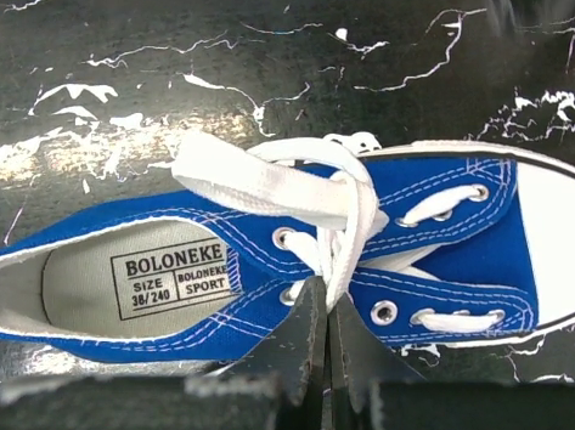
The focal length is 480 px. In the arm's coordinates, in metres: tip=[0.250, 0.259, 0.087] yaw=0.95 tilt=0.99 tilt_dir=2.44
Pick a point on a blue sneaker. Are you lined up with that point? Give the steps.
Blue sneaker: pixel (464, 243)
Where the gripper would land if it went straight down: (309, 296)
Offset right in the picture: about 0.059 m
Offset up in the picture: about 0.020 m
Picture right, in the arm's axes = (cos(yaw), sin(yaw)) = (cos(0.95), sin(0.95)) = (0.582, 0.813)
Picture up, in the arm's axes = (-sin(yaw), cos(yaw)) = (-0.813, 0.582)
Move = offset right * picture right + offset up * picture up = 0.059 * (0.582, 0.813) + 0.020 * (-0.813, 0.582) = (0.018, 0.060) m
Target = tip + move = (0.250, 0.259) + (0.018, 0.060) = (0.268, 0.319) m
Length of the move = sqrt(0.018^2 + 0.060^2) = 0.063 m
Lined up (within 0.02 m)? 0.063 >= 0.02, so no
